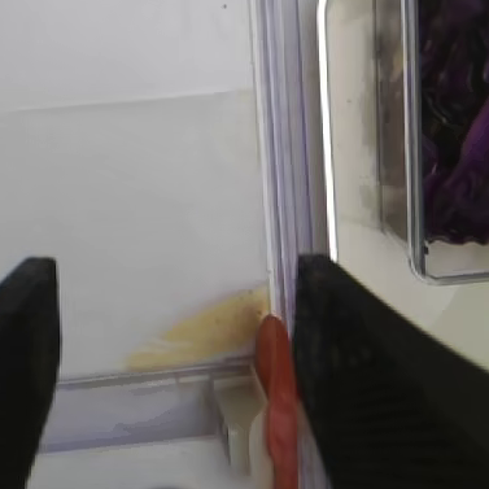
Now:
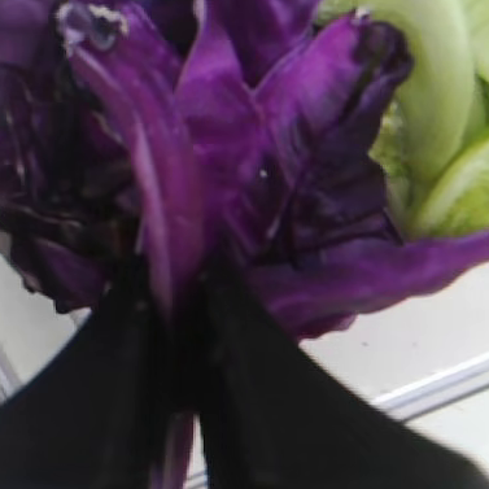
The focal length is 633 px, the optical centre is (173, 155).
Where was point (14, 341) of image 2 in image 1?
[343, 196]
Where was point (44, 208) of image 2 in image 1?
[436, 104]
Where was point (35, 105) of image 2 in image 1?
[458, 49]
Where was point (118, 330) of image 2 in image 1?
on the gripper
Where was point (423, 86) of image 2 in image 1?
out of view
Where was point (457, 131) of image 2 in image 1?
out of view
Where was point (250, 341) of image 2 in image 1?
on the gripper
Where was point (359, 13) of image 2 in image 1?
out of view
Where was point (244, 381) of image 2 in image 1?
on the gripper
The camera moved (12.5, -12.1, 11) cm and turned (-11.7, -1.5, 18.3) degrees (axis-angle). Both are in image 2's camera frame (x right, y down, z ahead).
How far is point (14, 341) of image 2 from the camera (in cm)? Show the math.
Match in image 1: (343, 196)
Lens distortion: small
Corrected for the turn = (343, 196) rotated by (11.7, 1.5, -18.3) degrees = (347, 8)
Disparity in x = 347 - 14 = 333 px
Pixels from centre = 347 - 173 = 174 px
Depth = (focal length · move right - pixels from centre · move ahead) / disparity = (633 · 12.5 - 174 · 11) / 333 = (7912.5 - 1914) / 333 = 5998.5 / 333 = 18.0 cm
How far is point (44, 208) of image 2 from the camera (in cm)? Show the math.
Match in image 1: (436, 104)
Lens distortion: small
Corrected for the turn = (436, 104) rotated by (11.7, 1.5, -18.3) degrees = (417, -119)
Disparity in x = 417 - 44 = 373 px
Pixels from centre = 417 - 173 = 244 px
Depth = (focal length · move right - pixels from centre · move ahead) / disparity = (633 · 12.5 - 244 · 11) / 373 = (7912.5 - 2684) / 373 = 5228.5 / 373 = 14.0 cm
